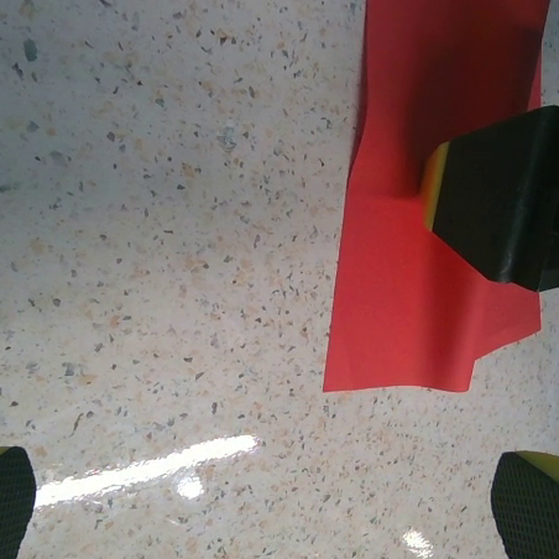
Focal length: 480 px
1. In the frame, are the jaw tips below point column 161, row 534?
nope
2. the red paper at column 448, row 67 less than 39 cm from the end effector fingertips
yep
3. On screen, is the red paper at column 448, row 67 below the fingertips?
nope
